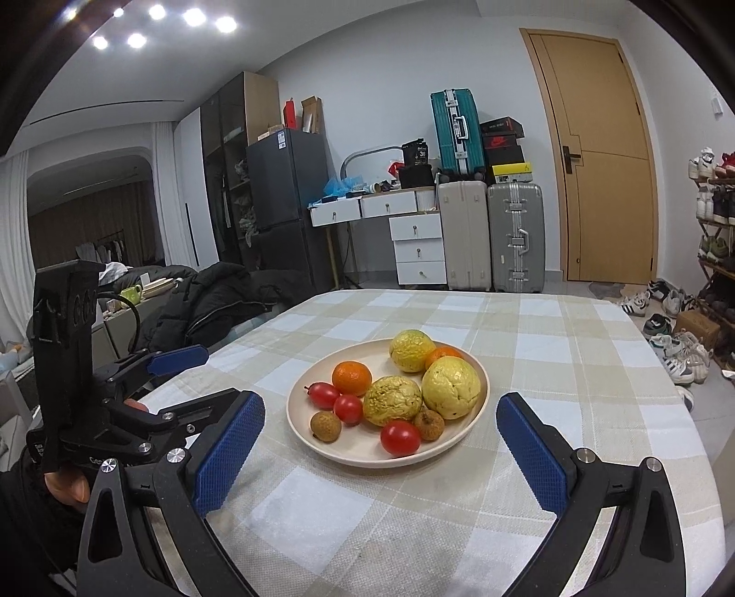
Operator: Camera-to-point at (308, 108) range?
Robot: 8.1 feet, roughly.
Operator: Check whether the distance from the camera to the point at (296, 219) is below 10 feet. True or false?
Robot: True.
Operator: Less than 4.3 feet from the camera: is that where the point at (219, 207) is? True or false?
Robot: False.
